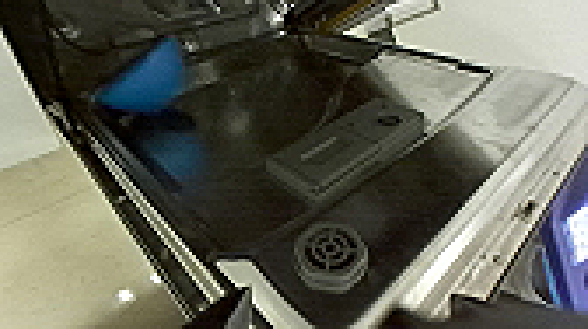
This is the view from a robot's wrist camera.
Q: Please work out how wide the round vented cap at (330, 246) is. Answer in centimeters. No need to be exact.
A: It's about 5 centimeters across.
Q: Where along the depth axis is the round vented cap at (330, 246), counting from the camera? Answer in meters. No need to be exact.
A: I'd estimate 0.21 meters.
